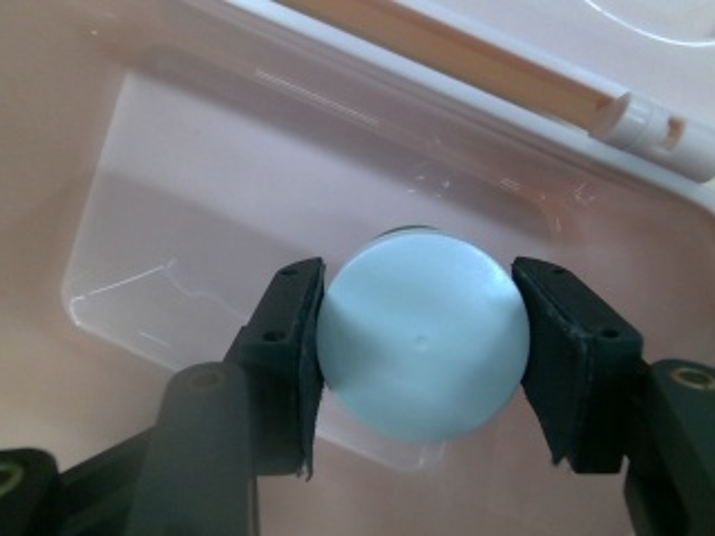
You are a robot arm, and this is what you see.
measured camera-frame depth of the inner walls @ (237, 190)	22 centimetres.
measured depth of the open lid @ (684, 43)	10 centimetres.
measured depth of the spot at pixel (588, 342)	7 centimetres.
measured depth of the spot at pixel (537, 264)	10 centimetres.
